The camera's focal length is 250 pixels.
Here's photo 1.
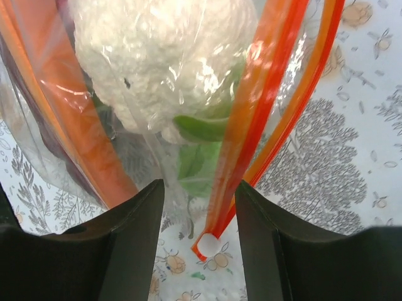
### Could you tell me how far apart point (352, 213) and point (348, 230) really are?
about 0.013 m

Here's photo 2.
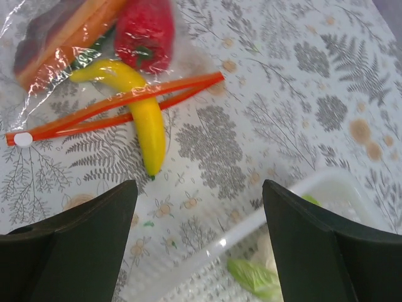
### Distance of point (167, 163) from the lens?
about 0.324 m

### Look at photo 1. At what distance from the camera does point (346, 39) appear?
about 0.182 m

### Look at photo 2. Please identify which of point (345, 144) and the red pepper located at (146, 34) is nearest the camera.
the red pepper located at (146, 34)

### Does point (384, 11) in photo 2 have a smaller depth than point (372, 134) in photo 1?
no

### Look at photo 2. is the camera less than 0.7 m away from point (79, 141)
yes

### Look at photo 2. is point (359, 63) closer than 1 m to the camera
yes

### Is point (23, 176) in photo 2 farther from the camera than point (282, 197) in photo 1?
yes

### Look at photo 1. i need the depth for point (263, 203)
about 0.102 m

